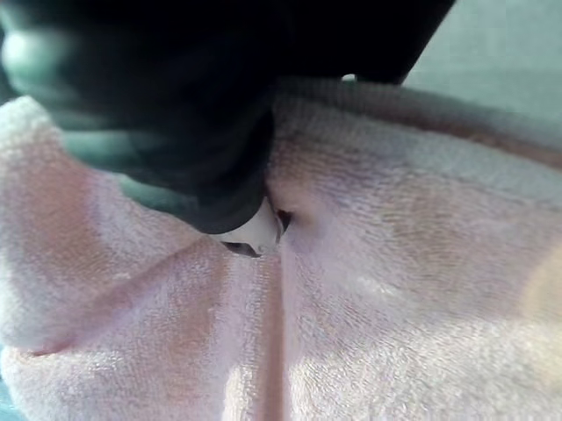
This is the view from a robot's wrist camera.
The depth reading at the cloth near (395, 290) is 3.4 inches.
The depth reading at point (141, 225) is 3.0 inches.
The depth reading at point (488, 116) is 2.9 inches.
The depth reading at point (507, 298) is 3.7 inches.
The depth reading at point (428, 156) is 3.0 inches.
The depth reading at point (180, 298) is 3.8 inches.
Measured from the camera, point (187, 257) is 3.8 inches away.
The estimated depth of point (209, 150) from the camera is 1.8 inches.
